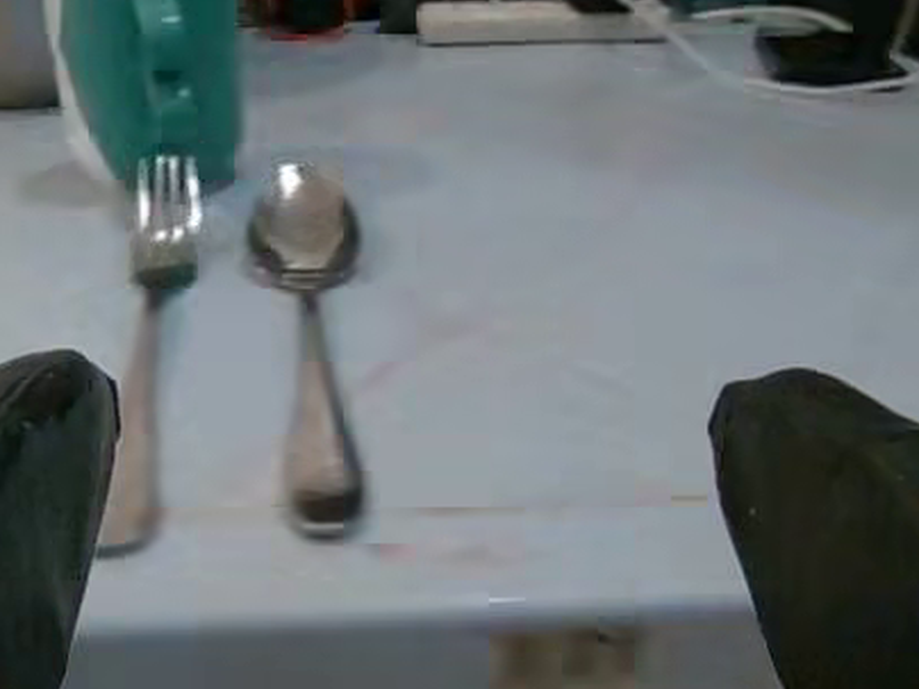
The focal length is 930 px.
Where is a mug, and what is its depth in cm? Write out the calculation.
Pixel: (139, 17)
Endpoints: (56, 64), (238, 54)
Size in pixels = sqrt((238 - 56)**2 + (64 - 54)**2) = 182 px
Real size ~ 7.5 cm
Depth = focal length * real size / size in pixels = 930 * 7.5 / 182 = 38.3 cm
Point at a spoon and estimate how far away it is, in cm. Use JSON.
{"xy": [305, 228], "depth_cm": 32.1}
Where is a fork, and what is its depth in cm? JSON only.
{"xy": [169, 192], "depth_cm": 35.8}
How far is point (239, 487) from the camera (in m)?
0.216
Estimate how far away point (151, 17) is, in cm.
34.8
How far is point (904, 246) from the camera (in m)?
0.332
